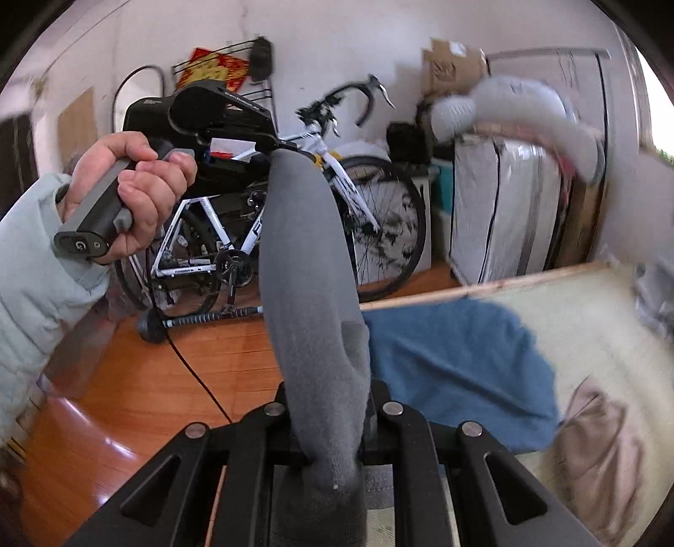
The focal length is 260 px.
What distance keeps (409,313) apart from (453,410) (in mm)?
163

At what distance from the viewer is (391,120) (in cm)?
124.2

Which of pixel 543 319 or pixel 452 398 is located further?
pixel 543 319

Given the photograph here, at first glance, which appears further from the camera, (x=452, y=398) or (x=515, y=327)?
(x=515, y=327)

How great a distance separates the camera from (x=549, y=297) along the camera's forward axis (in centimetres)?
46.6

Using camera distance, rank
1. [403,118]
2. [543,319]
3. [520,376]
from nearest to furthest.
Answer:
[520,376], [543,319], [403,118]

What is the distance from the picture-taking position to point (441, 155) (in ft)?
3.727

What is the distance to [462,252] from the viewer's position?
45.88 inches

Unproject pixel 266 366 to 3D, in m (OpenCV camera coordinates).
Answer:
(-0.301, 0.338, 1.081)

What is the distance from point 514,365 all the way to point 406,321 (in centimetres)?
17.3

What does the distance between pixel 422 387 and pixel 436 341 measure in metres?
0.071

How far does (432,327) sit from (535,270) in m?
0.812

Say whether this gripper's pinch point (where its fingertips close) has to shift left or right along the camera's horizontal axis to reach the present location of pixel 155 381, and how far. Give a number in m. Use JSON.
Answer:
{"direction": "left", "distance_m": 0.946}

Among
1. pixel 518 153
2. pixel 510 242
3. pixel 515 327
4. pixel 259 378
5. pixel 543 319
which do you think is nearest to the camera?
pixel 515 327

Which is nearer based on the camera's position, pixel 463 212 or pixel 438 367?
pixel 438 367

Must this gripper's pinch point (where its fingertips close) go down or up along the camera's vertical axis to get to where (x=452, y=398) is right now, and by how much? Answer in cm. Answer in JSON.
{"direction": "down", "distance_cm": 8.9}

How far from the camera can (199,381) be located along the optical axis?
3.371 feet

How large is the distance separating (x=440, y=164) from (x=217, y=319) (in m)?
1.499

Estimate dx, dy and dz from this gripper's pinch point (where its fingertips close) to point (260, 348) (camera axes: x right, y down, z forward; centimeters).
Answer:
(-34.8, 24.0, 104.1)

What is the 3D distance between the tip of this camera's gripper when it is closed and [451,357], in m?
0.233

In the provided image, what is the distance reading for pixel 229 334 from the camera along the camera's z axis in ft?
4.175

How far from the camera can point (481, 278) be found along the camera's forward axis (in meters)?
1.026

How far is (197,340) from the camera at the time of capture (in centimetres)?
126.5

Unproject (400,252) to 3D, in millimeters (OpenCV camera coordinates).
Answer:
(350, -199, 1329)

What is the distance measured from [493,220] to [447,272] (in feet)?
1.700

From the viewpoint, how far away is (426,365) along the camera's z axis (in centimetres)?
30.0

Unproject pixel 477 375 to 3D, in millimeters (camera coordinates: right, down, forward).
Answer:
(178, 107, 274)
